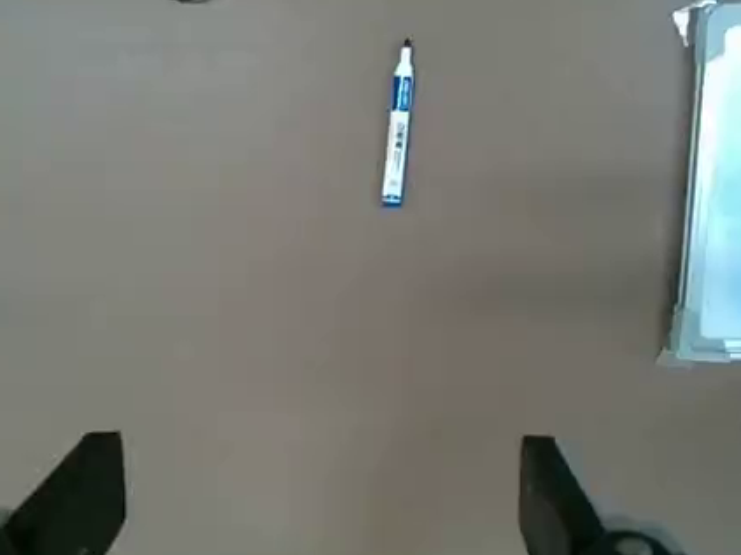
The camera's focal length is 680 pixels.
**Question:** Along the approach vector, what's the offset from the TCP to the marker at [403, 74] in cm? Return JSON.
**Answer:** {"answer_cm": 41.6}

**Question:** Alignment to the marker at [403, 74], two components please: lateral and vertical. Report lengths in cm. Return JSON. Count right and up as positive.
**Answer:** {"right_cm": 3.5, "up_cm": 12.2}

